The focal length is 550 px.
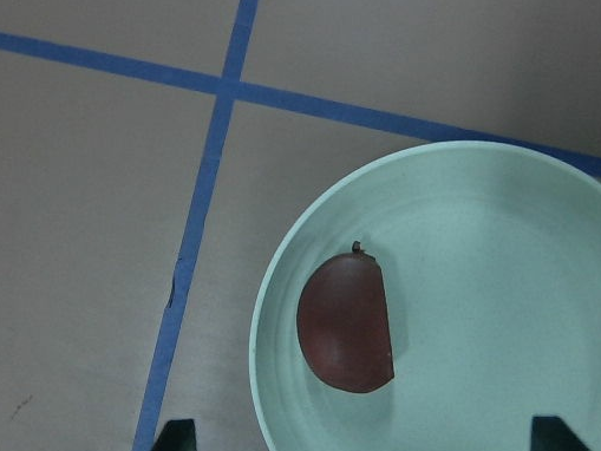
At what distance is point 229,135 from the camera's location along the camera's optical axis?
0.287 meters

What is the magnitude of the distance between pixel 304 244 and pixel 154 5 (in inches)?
6.03

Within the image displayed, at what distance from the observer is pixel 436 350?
0.879 ft

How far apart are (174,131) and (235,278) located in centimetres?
8.4

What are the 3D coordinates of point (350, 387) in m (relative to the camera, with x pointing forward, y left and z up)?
(0.237, -0.022, -0.071)

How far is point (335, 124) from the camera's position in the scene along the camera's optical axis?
28.1 centimetres

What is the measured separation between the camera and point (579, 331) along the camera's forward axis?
26.1cm

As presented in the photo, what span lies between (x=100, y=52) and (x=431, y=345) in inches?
9.09

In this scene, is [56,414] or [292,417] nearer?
[292,417]

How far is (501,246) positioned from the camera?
0.266 metres

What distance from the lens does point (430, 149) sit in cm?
24.9

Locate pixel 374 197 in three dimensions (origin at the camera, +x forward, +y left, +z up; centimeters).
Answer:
(26.6, -3.6, 1.4)

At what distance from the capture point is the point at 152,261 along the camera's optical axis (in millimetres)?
289

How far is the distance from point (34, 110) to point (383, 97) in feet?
0.611

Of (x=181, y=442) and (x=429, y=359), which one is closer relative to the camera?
(x=181, y=442)

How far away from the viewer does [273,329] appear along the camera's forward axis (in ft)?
0.867

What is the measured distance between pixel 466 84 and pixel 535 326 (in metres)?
0.125

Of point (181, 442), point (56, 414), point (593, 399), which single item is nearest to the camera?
point (181, 442)

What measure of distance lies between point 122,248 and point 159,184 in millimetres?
39

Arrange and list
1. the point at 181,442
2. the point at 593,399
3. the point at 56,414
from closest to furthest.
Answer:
the point at 181,442 → the point at 593,399 → the point at 56,414

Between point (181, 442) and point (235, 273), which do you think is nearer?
point (181, 442)

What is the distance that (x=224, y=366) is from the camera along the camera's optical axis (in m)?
0.282

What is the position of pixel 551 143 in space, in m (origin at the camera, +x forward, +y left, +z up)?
(0.269, -0.125, 0.041)
